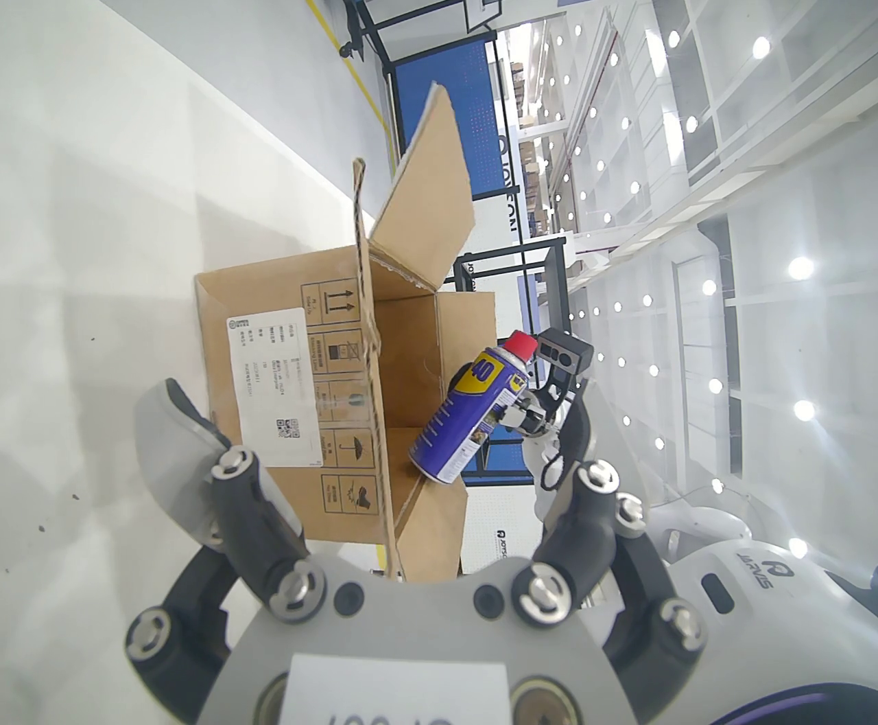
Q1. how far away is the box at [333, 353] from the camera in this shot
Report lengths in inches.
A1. 9.7 in

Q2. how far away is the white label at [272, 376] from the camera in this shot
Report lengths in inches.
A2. 10.3 in

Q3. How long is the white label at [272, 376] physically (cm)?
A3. 12.5 cm

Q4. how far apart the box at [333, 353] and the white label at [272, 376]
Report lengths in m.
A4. 0.059 m

